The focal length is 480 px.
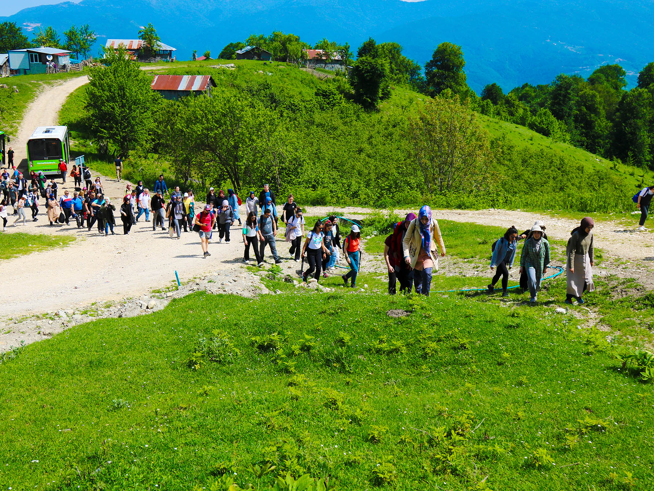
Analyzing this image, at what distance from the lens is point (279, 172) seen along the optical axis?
40569mm

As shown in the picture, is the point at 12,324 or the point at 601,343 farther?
the point at 12,324

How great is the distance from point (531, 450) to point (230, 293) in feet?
30.2

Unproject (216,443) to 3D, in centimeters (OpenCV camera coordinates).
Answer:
(-154, 275, 665)

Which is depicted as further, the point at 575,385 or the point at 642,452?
the point at 575,385

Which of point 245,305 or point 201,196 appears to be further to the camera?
point 201,196

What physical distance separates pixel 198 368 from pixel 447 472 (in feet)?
16.8

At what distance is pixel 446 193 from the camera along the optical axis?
118ft

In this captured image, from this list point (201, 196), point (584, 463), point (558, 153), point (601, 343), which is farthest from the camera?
point (558, 153)

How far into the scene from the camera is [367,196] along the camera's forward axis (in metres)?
36.6

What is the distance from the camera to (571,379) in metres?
8.09

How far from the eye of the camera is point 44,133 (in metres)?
38.7

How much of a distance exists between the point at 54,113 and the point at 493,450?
63412 millimetres

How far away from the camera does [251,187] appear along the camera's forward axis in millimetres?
40576

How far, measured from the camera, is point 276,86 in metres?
74.3

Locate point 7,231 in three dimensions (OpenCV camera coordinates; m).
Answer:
(-15.82, -0.70, 23.83)

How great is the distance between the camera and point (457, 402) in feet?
25.2

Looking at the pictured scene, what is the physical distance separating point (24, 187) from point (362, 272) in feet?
70.5

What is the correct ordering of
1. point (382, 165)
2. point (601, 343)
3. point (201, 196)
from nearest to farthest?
point (601, 343) → point (201, 196) → point (382, 165)

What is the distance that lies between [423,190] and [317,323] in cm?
3165

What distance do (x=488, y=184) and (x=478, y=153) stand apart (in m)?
3.22

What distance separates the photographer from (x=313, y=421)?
717 centimetres

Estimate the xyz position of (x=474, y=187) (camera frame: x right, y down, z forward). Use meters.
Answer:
(12.07, -4.74, 38.78)
